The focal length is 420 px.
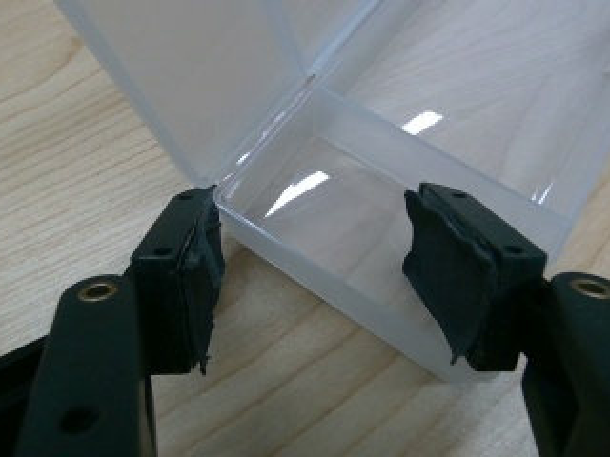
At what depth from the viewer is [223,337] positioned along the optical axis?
100 mm

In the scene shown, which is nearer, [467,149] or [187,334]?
[187,334]

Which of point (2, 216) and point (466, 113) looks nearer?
point (2, 216)

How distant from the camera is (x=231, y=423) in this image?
9.3 centimetres

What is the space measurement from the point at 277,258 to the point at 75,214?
58 millimetres

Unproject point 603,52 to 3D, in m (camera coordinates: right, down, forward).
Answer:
(0.102, -0.060, 0.144)

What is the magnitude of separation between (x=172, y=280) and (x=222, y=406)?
0.043 m

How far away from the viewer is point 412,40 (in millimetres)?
143

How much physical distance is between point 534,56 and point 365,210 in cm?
8.6

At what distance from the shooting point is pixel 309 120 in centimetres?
12.6

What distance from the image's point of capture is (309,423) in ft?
0.307

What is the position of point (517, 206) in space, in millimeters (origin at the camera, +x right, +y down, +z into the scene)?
(55, -6, 109)

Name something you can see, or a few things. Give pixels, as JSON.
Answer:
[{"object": "clear plastic box", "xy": [374, 176]}, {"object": "open lid", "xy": [193, 79]}]

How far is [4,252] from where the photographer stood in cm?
10.7

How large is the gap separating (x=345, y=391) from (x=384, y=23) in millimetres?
122

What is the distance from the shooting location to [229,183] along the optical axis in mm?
107

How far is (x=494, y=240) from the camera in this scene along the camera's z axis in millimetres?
70

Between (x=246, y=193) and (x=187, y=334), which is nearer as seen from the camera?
(x=187, y=334)
